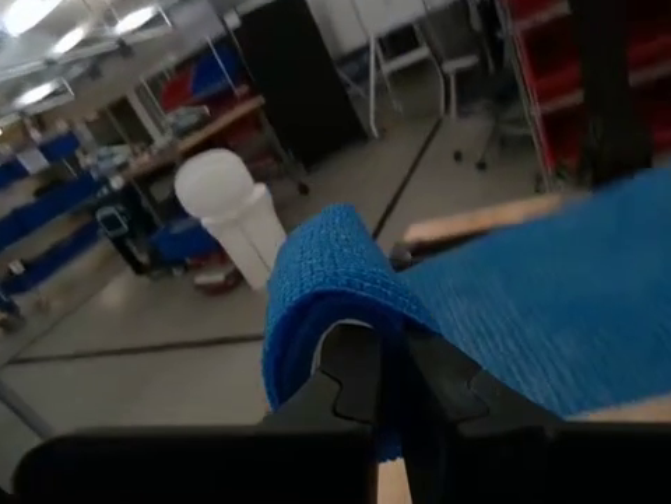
Between the surface at x=635, y=28 and the surface at x=242, y=324, the one more in the foreground is the surface at x=635, y=28.
Along the camera's viewing axis, the surface at x=255, y=311 is 2.71 m out.
Of the surface at x=242, y=249 and the surface at x=158, y=91, the more remote from the camera is the surface at x=158, y=91.
